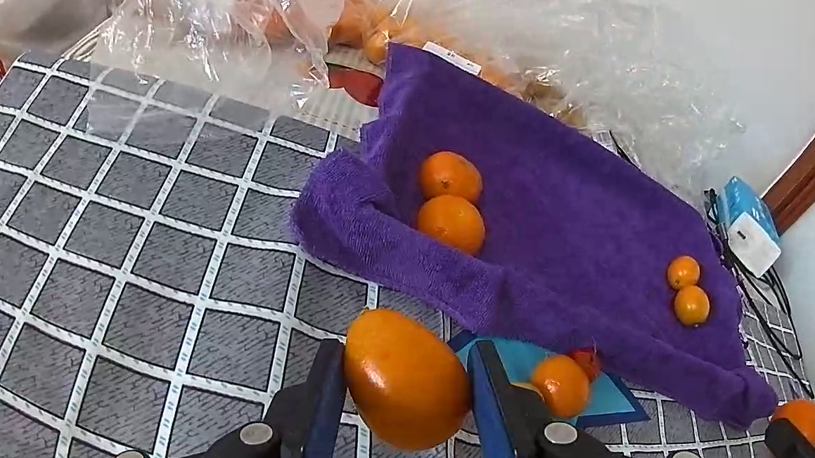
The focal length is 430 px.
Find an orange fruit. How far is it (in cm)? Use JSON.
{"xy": [407, 383], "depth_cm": 10.1}
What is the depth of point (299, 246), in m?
0.22
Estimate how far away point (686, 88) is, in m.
0.38
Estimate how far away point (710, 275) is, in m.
0.34
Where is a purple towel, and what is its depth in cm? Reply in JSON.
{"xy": [583, 234], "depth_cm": 32.5}
